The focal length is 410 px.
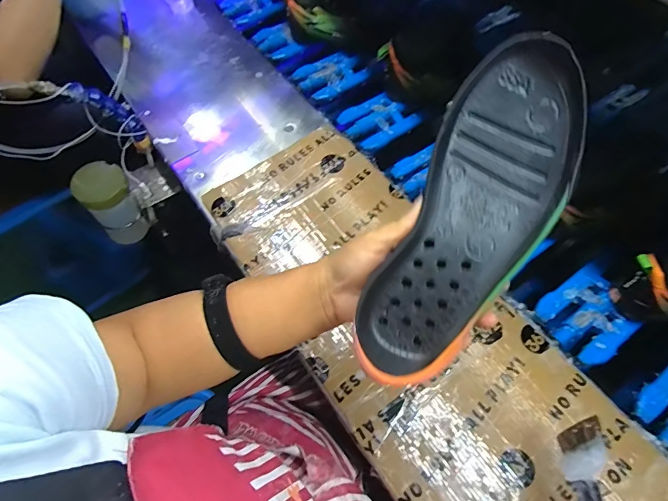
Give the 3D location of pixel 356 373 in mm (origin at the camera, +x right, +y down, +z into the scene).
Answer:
(25, 134, 445)

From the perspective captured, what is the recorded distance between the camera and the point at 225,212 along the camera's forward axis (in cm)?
55.2

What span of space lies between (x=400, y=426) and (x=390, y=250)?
0.21 metres

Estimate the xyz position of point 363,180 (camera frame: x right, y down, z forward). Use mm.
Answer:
(42, -99, 572)

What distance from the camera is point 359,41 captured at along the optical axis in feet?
2.43

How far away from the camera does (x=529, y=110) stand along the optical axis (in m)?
0.29

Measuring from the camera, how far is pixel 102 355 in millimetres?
279

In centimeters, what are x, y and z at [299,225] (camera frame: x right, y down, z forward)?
(-4.6, -3.3, 54.1)

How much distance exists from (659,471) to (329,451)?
32.1cm

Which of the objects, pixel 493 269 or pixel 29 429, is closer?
pixel 29 429

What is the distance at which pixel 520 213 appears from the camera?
29.1cm

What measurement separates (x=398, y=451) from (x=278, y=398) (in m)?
0.19

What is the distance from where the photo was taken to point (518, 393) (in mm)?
430

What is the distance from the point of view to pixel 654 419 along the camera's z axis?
0.45 meters

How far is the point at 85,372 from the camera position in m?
0.25

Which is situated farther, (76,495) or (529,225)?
(529,225)

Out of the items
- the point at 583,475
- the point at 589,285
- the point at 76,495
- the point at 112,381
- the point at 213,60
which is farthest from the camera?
the point at 213,60

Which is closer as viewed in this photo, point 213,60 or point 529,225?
point 529,225

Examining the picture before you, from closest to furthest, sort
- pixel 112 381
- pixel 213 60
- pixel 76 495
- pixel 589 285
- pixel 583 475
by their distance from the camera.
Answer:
pixel 76 495, pixel 112 381, pixel 583 475, pixel 589 285, pixel 213 60

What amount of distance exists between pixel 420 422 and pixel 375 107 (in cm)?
50.0

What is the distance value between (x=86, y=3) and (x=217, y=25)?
0.981 ft

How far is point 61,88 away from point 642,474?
0.77m

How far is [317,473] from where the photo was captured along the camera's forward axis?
39.2 centimetres
